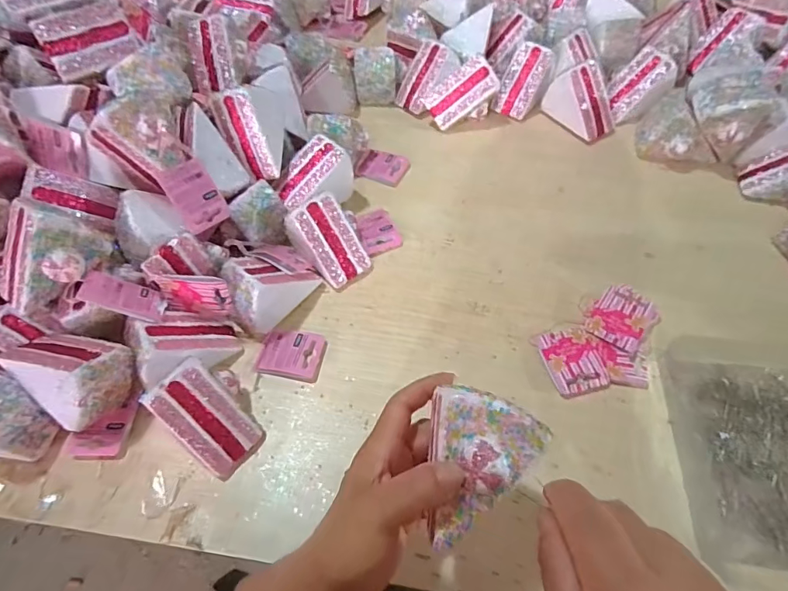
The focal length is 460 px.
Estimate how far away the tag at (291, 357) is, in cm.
42.3
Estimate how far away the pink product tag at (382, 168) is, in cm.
56.4
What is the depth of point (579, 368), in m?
0.415
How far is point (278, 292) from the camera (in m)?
0.407
